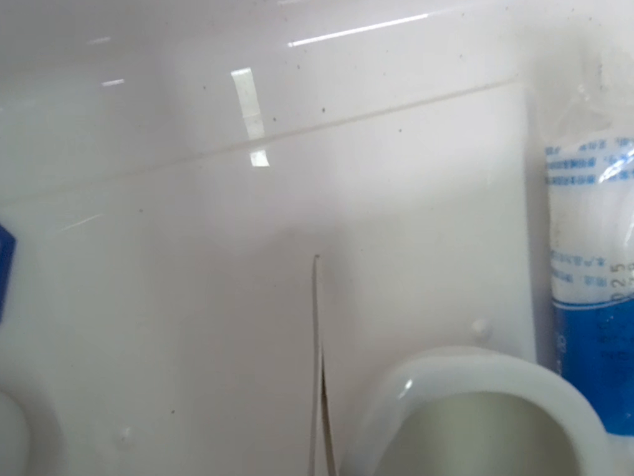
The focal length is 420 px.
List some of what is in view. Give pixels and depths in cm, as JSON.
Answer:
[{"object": "thin metal tweezers", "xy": [323, 414], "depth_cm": 12.6}, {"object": "white plastic bin", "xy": [190, 205], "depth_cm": 11.8}]

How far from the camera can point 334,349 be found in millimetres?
125

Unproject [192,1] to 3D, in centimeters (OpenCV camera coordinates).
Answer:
(-3.1, -5.5, 11.1)

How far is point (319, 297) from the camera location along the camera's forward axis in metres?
0.124

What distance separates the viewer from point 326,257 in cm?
12.3

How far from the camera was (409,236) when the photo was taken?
125mm

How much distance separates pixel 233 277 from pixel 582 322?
3.84 inches

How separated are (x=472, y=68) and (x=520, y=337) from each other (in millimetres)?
78

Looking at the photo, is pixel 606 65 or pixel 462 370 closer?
pixel 462 370

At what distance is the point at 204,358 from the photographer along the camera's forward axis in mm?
122

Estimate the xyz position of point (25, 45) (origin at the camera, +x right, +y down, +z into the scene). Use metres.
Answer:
(-0.070, -0.043, 0.107)

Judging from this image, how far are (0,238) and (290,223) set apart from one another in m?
0.075

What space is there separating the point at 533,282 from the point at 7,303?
0.152m

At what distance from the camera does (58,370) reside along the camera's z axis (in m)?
0.118

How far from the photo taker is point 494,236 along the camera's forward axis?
4.99 inches

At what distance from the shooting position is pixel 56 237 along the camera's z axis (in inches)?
4.56
